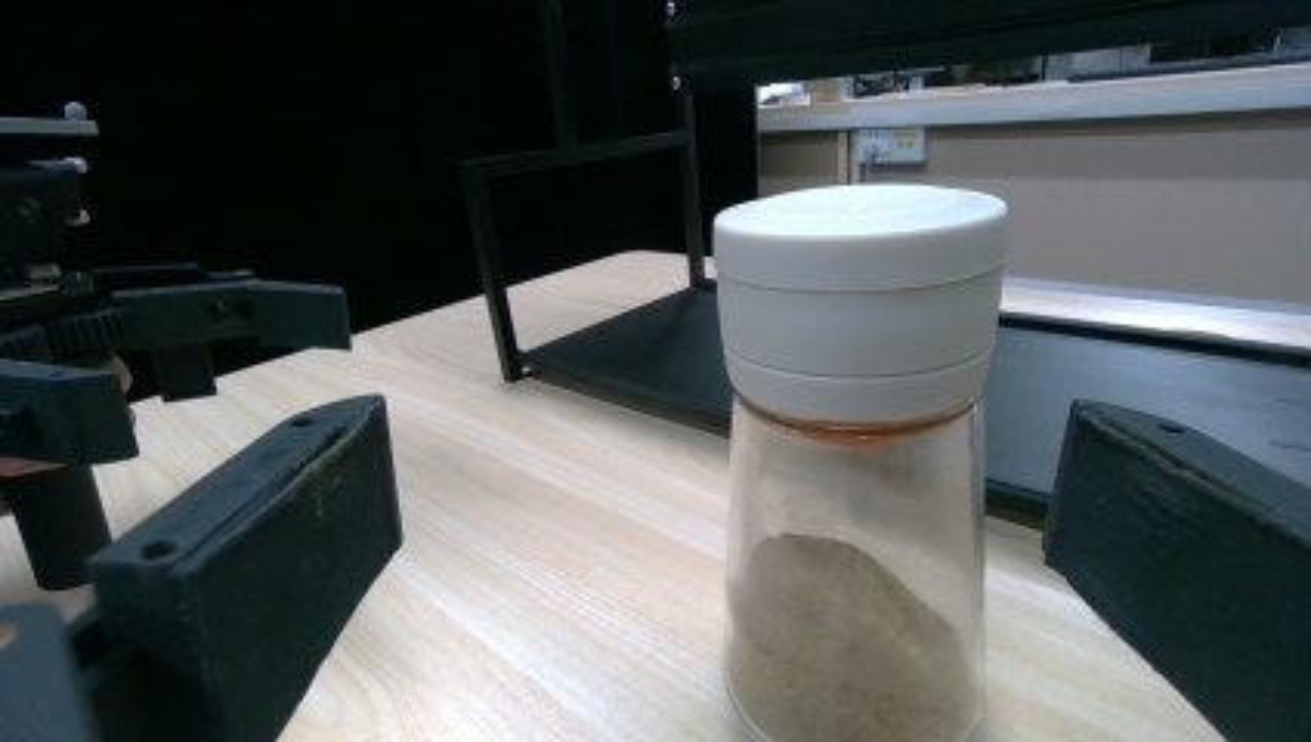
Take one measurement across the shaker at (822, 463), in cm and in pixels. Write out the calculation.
Actual size ≈ 5.2 cm
Edge pixels: (731, 463), (981, 463)
Apparent size = 981 - 731 = 250 px
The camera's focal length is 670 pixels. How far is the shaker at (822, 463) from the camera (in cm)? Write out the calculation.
Distance = focal length × actual size / apparent size = 670 × 5.2 / 250 = 13.9 cm
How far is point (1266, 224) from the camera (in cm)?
126.5
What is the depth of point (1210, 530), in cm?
6.9
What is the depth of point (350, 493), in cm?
8.2
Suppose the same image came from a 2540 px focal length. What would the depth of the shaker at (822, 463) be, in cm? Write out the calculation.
Distance = focal length × actual size / apparent size = 2540 × 5.2 / 250 = 52.8 cm
